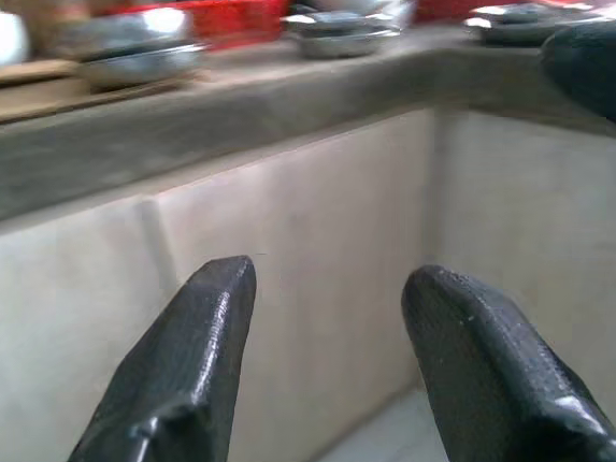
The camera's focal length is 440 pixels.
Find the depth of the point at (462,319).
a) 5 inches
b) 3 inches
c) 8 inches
b
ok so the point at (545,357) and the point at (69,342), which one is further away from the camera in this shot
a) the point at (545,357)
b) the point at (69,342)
b
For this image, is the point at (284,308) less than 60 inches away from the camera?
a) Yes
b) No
a
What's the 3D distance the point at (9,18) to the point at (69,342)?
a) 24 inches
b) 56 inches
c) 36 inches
a
